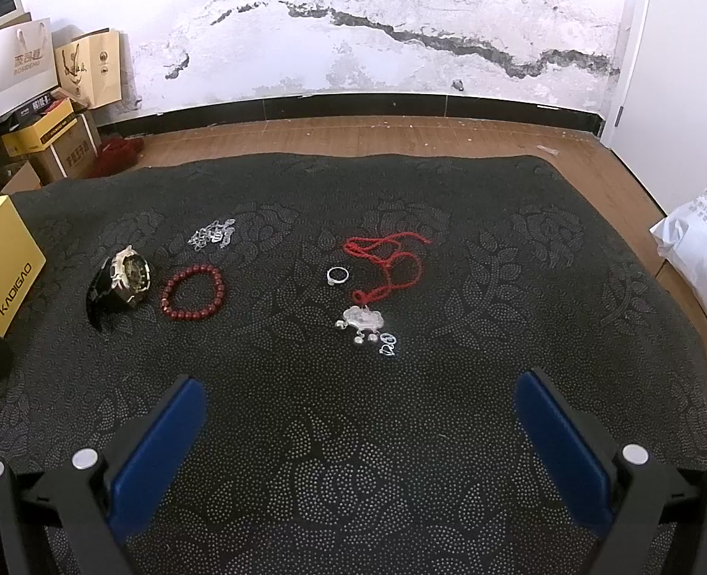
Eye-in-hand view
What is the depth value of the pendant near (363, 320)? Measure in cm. ~29.9 centimeters
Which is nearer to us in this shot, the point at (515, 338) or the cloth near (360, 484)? the cloth near (360, 484)
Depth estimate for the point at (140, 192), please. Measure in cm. ~44.3 centimeters
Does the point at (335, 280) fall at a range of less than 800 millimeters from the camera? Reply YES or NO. YES
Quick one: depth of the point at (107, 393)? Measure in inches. ~10.2 inches
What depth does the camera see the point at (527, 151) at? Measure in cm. ~132.8 centimeters
